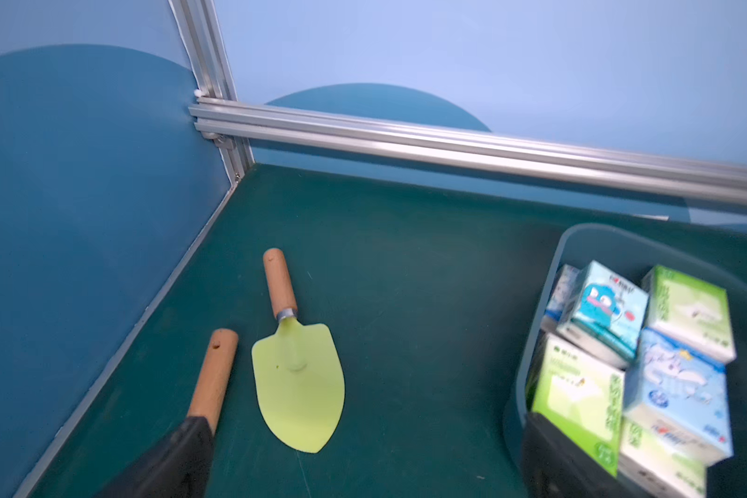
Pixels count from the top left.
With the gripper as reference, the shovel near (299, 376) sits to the left.
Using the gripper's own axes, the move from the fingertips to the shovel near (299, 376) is 57 millimetres left, 129 millimetres down and 122 millimetres forward.
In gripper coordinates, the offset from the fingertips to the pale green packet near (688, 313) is 255 millimetres right, 76 millimetres down and 132 millimetres forward.
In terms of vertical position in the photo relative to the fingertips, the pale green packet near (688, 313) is further up.
